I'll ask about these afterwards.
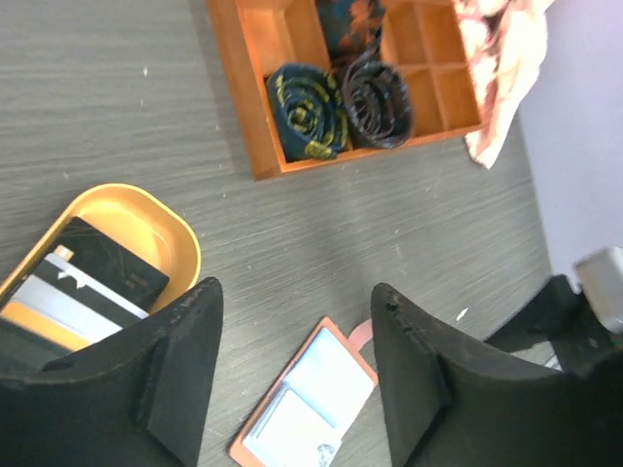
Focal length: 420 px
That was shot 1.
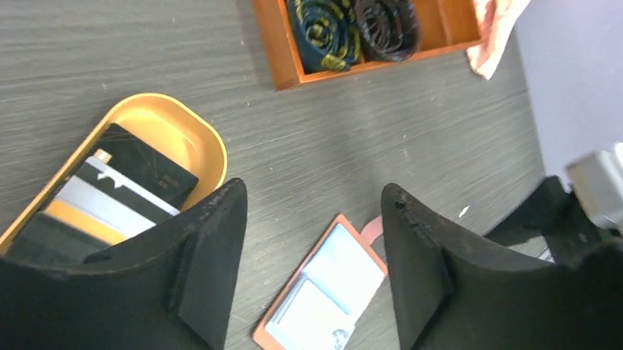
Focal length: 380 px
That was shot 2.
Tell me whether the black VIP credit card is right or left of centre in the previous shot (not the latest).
left
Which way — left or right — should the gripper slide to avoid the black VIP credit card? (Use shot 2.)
right
